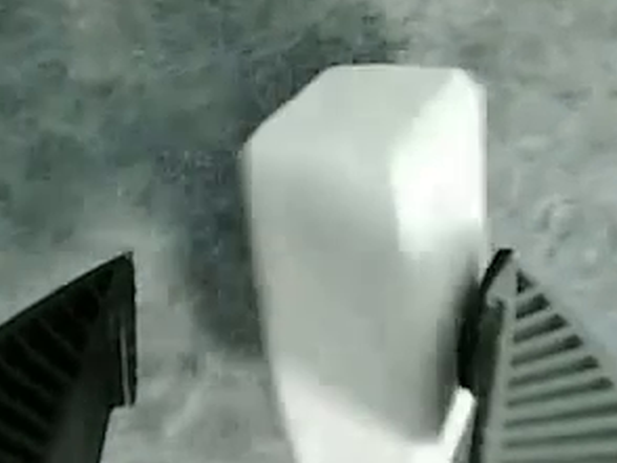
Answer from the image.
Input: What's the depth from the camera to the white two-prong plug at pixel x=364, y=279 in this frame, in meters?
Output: around 0.11 meters
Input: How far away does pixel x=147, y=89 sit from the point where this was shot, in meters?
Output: around 0.12 meters
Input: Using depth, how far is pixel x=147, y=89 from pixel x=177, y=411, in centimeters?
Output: around 5 centimeters
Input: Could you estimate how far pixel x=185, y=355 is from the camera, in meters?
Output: around 0.13 meters
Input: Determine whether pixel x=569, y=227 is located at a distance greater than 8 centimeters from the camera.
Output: yep
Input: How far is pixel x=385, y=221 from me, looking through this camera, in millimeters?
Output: around 106 millimeters
